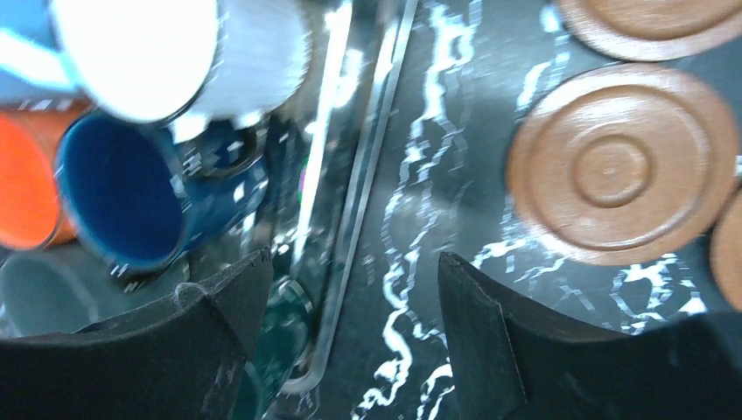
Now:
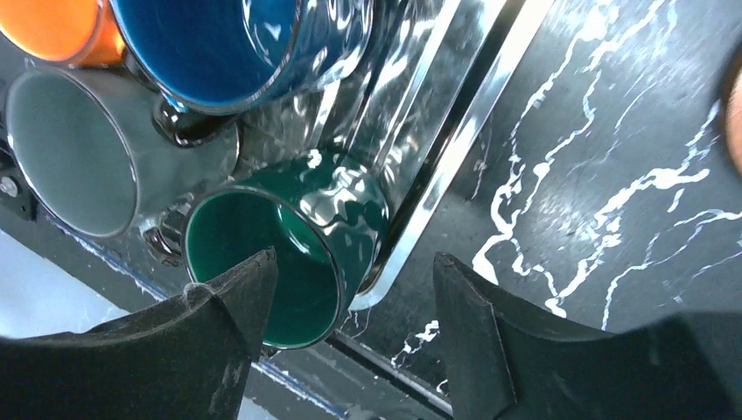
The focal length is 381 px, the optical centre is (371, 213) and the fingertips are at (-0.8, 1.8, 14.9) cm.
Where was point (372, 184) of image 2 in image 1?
[293, 288]
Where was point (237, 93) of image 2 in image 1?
[163, 252]
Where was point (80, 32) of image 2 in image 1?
[49, 223]
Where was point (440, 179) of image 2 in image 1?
[342, 269]
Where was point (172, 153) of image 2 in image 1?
[125, 297]
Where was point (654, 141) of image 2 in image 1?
[479, 225]
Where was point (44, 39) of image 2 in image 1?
[24, 230]
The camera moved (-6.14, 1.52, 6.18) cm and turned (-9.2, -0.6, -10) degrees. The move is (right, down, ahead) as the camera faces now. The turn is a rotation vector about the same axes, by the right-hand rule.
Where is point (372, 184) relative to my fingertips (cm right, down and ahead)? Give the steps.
In image 1: (293, 288)
Lens distortion: small
With the camera's turn undone = (293, 288) rotated by (9.2, 0.6, 10) degrees = (292, 212)
Shift in x = 292 - 372 = -80 px
Pixels from centre = 292 - 371 = -79 px
Depth = (focal length * move right - pixels from centre * move ahead) / shift = (381 * (-6.14) - (-79) * 6.18) / (-80) = (-2339.34 - (-488.22)) / (-80) = -1851.12 / (-80) = 23.1 cm
Right of the camera = (x - centre x) * depth / focal length = (372 - 371) * 23.1 / 381 = 0.1 cm
Down from the camera = (y - centre y) * depth / focal length = (184 - 213) * 23.1 / 381 = -1.8 cm
From the fingertips = (right, down, depth) - fingertips = (0.1, -1.8, 23.1) - (-0.8, 1.8, 14.9) = (0.9, -3.6, 8.2) cm
Would the fingertips close on that exact spot? no
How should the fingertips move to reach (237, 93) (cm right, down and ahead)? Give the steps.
In image 1: (163, 252)
Lens distortion: small
With the camera's turn undone = (163, 252) rotated by (9.2, 0.6, 10) degrees = (169, 155)
Shift in x = 169 - 237 = -68 px
Pixels from centre = 169 - 371 = -202 px
Depth = (focal length * move right - pixels from centre * move ahead) / shift = (381 * (-6.14) - (-202) * 6.18) / (-68) = (-2339.34 - (-1248.36)) / (-68) = -1090.98 / (-68) = 16.0 cm
Right of the camera = (x - centre x) * depth / focal length = (237 - 371) * 16.0 / 381 = -5.6 cm
Down from the camera = (y - centre y) * depth / focal length = (93 - 213) * 16.0 / 381 = -5.0 cm
From the fingertips = (right, down, depth) - fingertips = (-5.6, -5.0, 16.0) - (-0.8, 1.8, 14.9) = (-4.8, -6.8, 1.1) cm
Would the fingertips close on that exact spot? no
